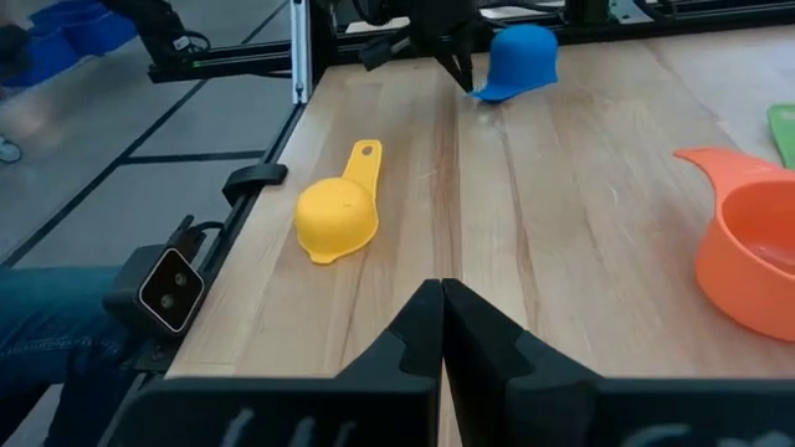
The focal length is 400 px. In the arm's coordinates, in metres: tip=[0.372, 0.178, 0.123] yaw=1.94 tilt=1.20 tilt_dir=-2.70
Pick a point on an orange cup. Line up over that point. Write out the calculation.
Orange cup: pixel (752, 260)
Where the gripper would land: below the picture
Gap right in the picture ≈ 0.145 m
Gap up in the picture ≈ 0.062 m
Picture right, in the arm's axes = (cos(yaw), sin(yaw)) = (cos(1.94), sin(1.94)) = (-0.361, 0.933)
Picture up, in the arm's axes = (-sin(yaw), cos(yaw)) = (-0.933, -0.361)
Move = gap right × picture right + gap up × picture up = 0.145 × (-0.361, 0.933) + 0.062 × (-0.933, -0.361) = (-0.110, 0.113) m
Target = tip + move = (0.372, 0.178) + (-0.110, 0.113) = (0.262, 0.291) m
Length of the move = √((-0.110)² + 0.113²) = 0.158 m
Lined up already (within 0.02 m)? 0.158 ≥ 0.02, so no
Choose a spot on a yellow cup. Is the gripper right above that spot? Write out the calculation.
Yellow cup: pixel (338, 214)
Where the gripper would land: below the picture
Gap right in the picture ≈ -0.071 m
Gap up in the picture ≈ 0.150 m
Picture right, in the arm's axes = (cos(yaw), sin(yaw)) = (cos(1.94), sin(1.94)) = (-0.361, 0.933)
Picture up, in the arm's axes = (-sin(yaw), cos(yaw)) = (-0.933, -0.361)
Move = gap right × picture right + gap up × picture up = -0.071 × (-0.361, 0.933) + 0.150 × (-0.933, -0.361) = (-0.114, -0.120) m
Target = tip + move = (0.372, 0.178) + (-0.114, -0.120) = (0.258, 0.058) m
Length of the move = √((-0.114)² + (-0.120)²) = 0.166 m
Lined up (within 0.02 m)? 0.166 ≥ 0.02, so no
